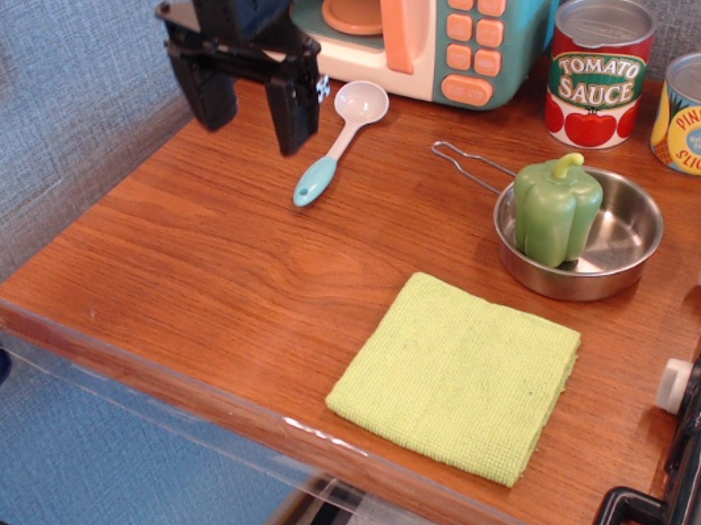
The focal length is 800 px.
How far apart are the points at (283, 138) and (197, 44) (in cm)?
7.0
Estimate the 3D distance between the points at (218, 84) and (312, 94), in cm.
7.7
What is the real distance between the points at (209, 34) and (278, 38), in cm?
3.6
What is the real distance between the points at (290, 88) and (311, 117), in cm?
4.2
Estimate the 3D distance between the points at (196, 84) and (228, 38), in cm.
4.7
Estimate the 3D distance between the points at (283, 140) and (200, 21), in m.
0.072
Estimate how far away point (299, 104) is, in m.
0.410
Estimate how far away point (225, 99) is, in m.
0.461
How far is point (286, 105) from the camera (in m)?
0.407
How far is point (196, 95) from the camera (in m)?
0.440
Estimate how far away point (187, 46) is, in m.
0.426
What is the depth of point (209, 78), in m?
0.449
